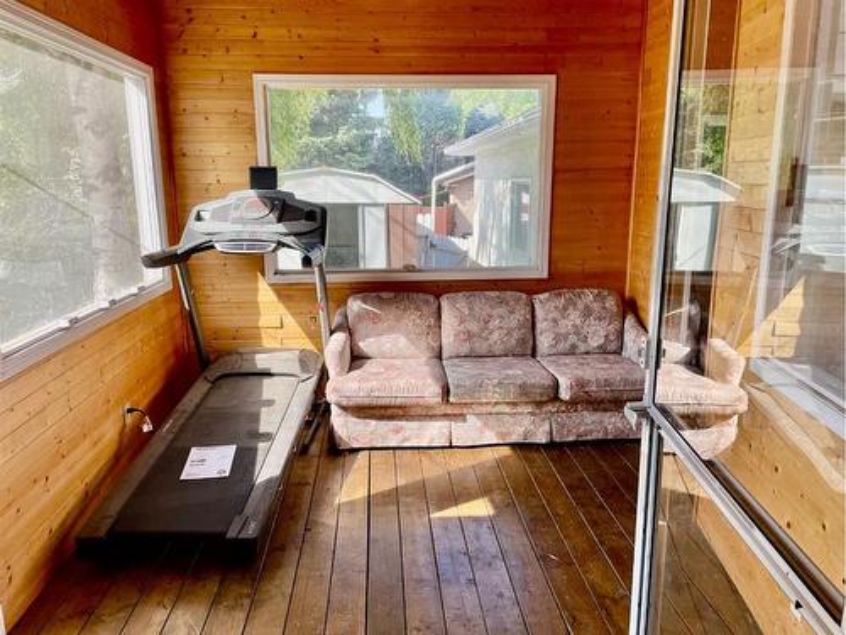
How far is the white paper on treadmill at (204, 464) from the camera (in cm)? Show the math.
Opposite edges: (179, 480), (236, 445)
Actual size ≈ 32.6 cm
Size in the image = √((236 - 179)² + (480 - 445)²) = 67 px
Focal length ≈ 630 px
Depth = focal length × actual size / size in the image = 630 × 32.6 / 67 = 306.5 cm
